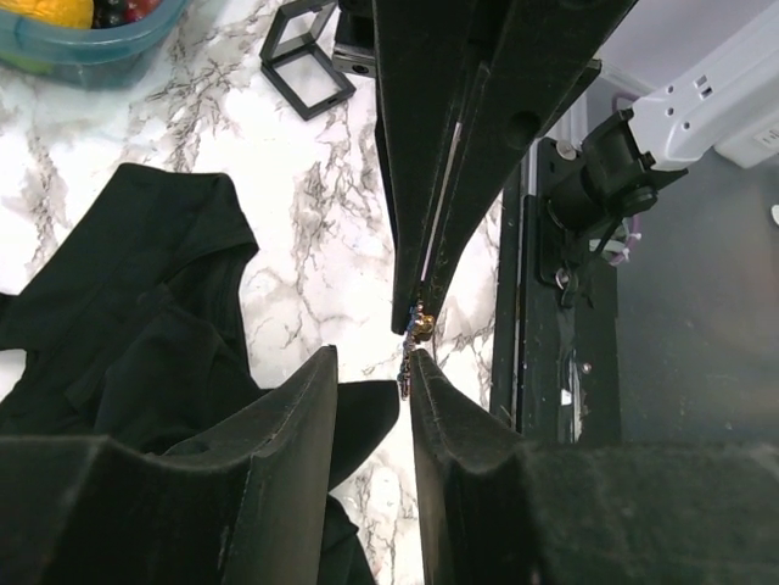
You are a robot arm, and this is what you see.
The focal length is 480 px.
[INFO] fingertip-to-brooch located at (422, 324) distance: 0.7 in
